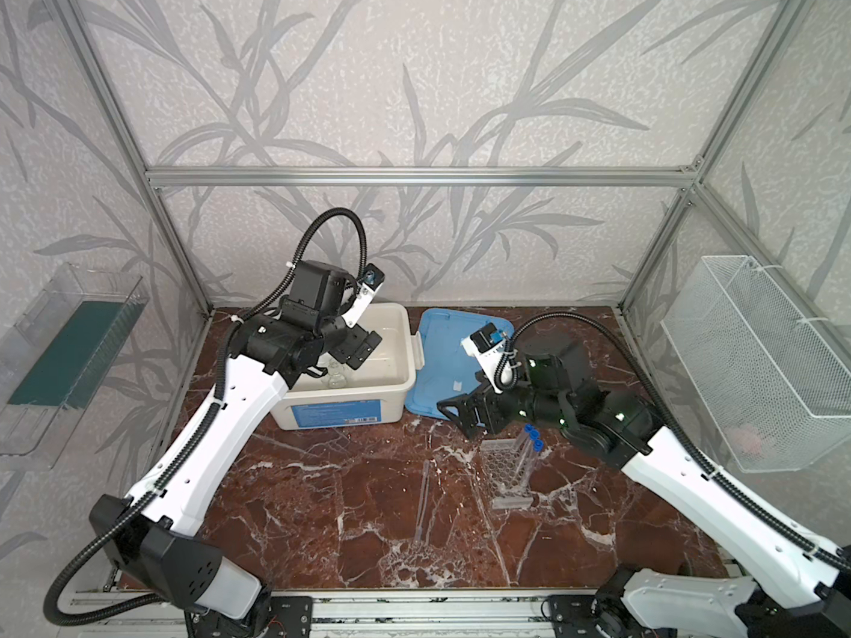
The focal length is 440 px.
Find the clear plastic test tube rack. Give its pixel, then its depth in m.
(510, 483), 0.894 m
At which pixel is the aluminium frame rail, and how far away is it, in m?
(156, 177), 0.955 m
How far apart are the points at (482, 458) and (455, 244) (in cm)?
53.8
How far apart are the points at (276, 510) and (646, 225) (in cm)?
108.1
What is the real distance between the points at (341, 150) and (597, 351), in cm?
79.7
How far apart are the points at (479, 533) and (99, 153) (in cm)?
103.0
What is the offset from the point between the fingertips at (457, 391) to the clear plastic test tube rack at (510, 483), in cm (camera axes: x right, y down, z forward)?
13.3, 20.5, 18.1
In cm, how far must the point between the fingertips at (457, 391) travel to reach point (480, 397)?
10.7
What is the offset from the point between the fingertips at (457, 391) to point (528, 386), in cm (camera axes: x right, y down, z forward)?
8.1, -1.9, -11.5
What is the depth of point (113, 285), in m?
0.890
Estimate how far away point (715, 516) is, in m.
0.439
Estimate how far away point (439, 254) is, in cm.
116.1
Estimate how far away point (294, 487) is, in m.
0.909
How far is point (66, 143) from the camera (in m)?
0.765
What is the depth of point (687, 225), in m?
1.038
